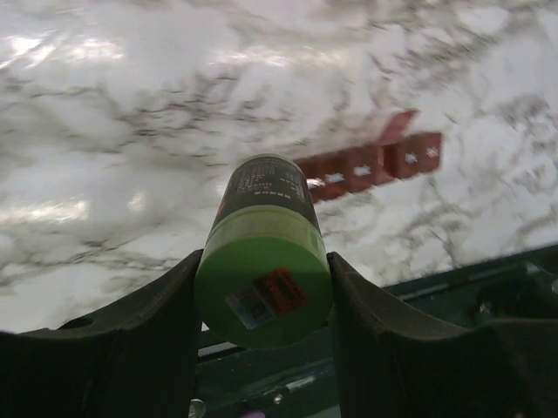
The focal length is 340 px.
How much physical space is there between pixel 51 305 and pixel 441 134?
37.1cm

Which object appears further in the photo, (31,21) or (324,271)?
(31,21)

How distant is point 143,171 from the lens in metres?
0.253

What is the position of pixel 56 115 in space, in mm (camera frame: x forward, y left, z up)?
(220, 146, 64)

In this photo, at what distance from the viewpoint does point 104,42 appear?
218 millimetres

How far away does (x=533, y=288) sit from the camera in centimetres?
51.9

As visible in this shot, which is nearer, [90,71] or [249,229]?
[249,229]

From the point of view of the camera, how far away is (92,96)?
8.84 inches

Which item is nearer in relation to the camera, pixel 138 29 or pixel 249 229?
pixel 249 229

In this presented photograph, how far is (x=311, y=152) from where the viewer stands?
1.007 ft

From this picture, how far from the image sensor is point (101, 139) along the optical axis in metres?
0.235

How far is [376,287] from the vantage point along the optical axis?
0.319 feet

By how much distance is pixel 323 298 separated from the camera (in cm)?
11.8

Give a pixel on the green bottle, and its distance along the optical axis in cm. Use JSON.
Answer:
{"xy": [261, 219], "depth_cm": 11.9}

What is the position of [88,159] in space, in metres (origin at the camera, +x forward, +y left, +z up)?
(0.235, 0.134, 0.037)

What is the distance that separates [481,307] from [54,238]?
1.778 feet

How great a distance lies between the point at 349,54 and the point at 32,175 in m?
0.259

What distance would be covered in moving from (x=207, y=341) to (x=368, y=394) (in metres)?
0.283
